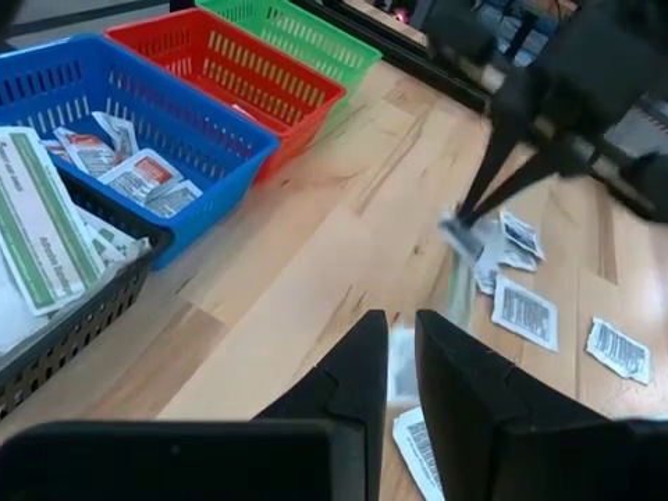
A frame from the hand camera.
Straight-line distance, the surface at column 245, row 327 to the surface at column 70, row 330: 3.7 inches.
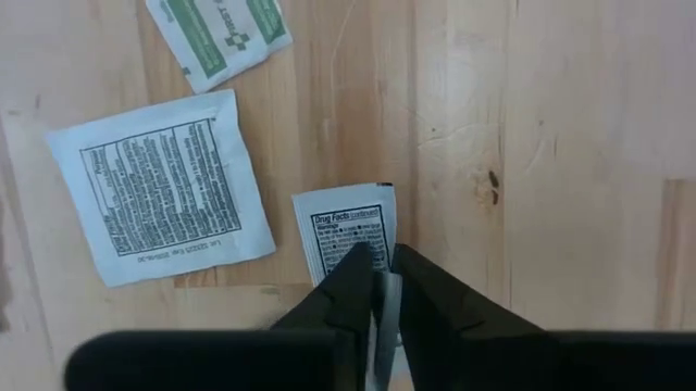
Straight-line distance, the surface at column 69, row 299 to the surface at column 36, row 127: 2.1 inches.
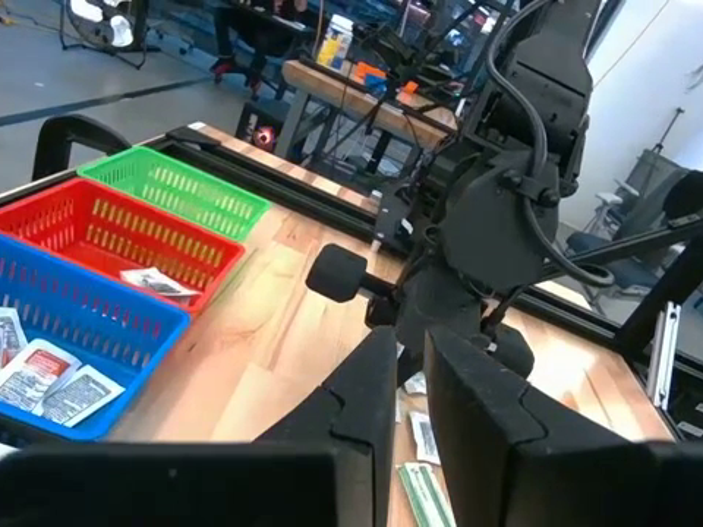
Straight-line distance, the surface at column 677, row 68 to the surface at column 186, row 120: 143.8 inches.
